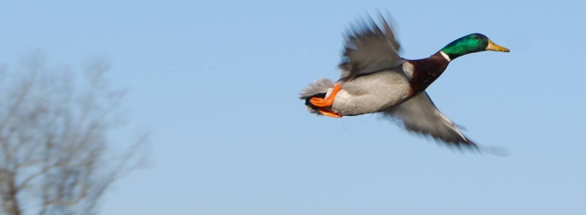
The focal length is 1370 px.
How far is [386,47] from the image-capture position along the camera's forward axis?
955cm

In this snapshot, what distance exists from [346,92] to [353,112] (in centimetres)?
17

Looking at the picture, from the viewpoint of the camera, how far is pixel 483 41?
1069cm

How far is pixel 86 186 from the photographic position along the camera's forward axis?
65.3 feet

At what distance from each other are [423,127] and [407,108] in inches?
10.2

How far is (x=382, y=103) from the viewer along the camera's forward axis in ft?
32.4

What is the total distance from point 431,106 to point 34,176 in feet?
32.3

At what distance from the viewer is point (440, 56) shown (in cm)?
1037

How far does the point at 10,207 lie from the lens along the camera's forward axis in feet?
63.4

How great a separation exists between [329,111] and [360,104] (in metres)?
0.23

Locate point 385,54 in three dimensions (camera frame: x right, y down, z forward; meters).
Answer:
(0.65, -0.37, 9.64)

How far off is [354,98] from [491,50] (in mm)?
1541

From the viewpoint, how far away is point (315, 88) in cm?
988

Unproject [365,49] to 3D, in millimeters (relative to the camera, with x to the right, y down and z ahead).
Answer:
(504, -402, 9608)

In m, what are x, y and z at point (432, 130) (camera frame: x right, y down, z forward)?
(1.16, 0.19, 11.40)

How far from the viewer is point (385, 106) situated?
32.8ft

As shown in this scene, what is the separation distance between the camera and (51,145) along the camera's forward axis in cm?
2017

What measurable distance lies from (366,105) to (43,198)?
1064 centimetres
